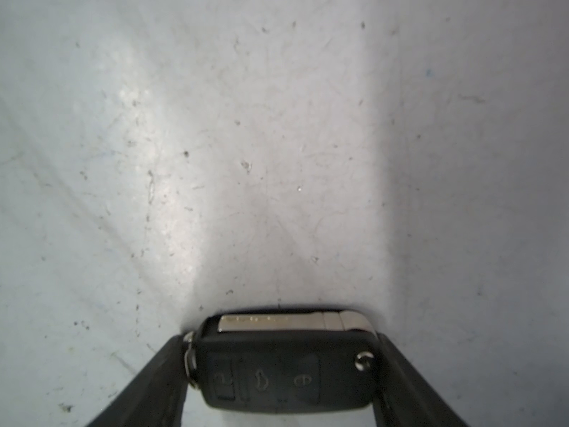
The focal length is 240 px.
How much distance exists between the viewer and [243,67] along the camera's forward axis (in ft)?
0.23

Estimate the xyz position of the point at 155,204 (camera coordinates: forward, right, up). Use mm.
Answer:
(81, -44, 3)

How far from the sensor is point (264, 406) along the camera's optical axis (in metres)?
0.08

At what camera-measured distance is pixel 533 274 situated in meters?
0.09

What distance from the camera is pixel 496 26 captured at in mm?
70

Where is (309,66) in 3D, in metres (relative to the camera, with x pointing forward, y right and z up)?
(0.070, 0.007, 0.040)

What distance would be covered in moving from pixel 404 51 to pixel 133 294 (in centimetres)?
12.0

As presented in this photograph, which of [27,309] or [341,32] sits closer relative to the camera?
[341,32]

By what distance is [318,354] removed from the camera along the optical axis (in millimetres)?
79

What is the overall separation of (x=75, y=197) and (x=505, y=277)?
0.512 ft

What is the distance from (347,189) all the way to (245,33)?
5.3 cm

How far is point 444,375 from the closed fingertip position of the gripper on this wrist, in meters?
0.07

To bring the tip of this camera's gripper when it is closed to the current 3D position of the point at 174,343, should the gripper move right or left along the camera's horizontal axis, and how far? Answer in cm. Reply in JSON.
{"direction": "left", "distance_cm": 3.7}

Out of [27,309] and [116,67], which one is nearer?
[116,67]

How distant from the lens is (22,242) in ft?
0.28

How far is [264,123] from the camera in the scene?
0.07 metres

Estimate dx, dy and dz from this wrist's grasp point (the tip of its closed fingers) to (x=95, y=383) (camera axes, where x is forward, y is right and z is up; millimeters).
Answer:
(7, -80, -19)

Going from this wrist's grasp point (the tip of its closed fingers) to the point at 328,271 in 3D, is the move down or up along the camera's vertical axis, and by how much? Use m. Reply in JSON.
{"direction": "up", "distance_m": 0.031}

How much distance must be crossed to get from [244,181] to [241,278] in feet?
0.11

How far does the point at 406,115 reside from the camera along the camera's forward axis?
2.96 inches

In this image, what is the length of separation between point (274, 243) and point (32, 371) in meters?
0.12

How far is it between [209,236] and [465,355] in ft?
0.36

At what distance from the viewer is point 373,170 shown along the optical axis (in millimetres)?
79

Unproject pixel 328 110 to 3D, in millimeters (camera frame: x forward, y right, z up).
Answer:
(74, 13, 29)
